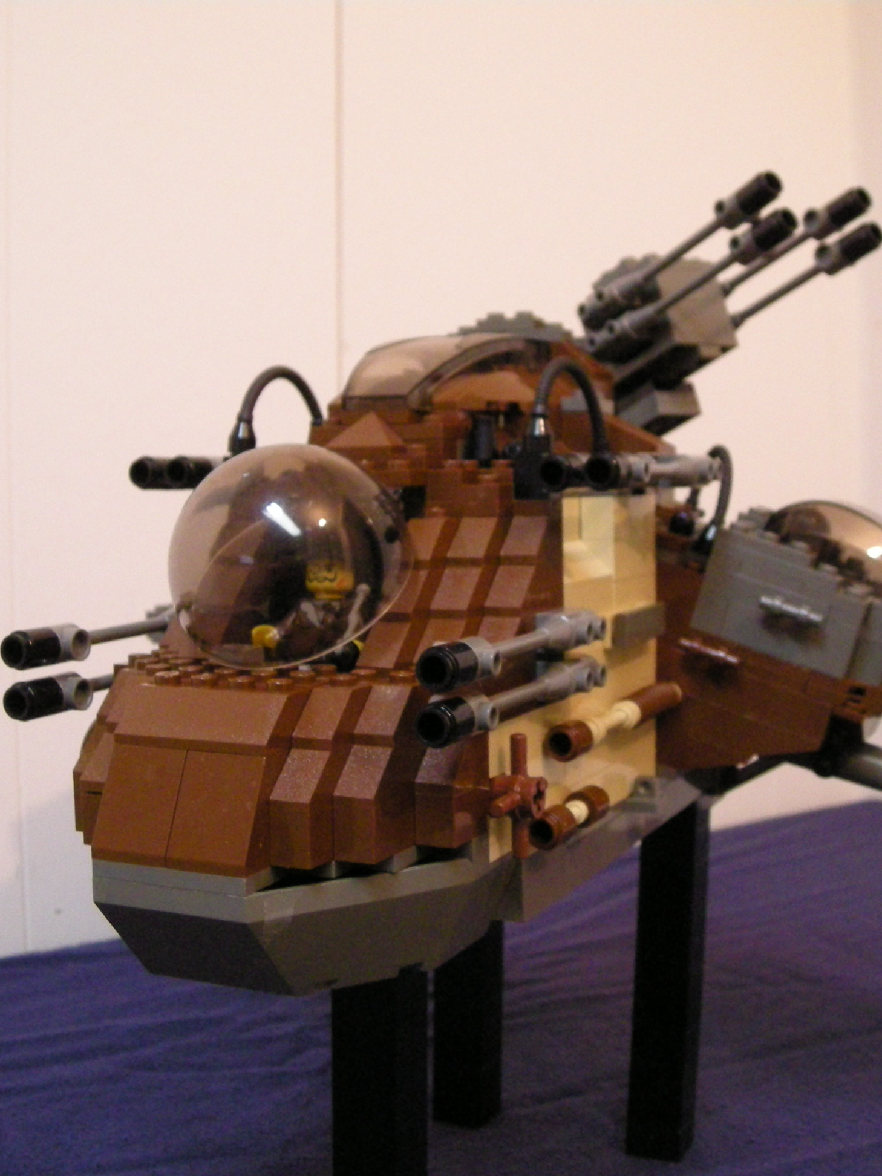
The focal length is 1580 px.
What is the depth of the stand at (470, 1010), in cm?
43.1
